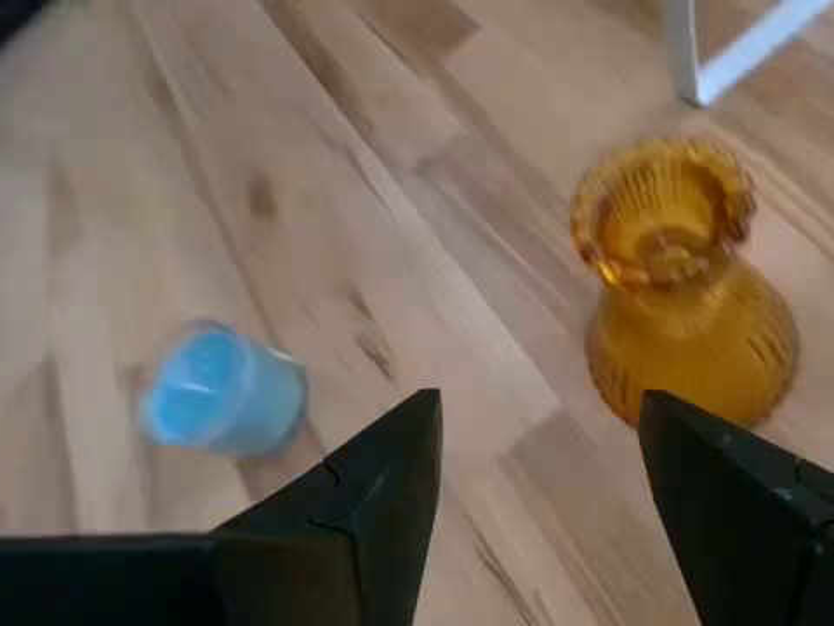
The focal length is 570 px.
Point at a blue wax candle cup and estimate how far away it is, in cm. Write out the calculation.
Pixel: (221, 406)
Edges: (158, 368), (291, 434)
Size in the image = √((291 − 158)² + (434 − 368)²) = 148 px
Actual size ≈ 6.2 cm
Depth = focal length × actual size ÷ size in the image = 570 × 6.2 ÷ 148 = 23.9 cm
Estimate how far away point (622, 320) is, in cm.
17.5
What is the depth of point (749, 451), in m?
0.078
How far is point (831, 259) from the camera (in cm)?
19.9
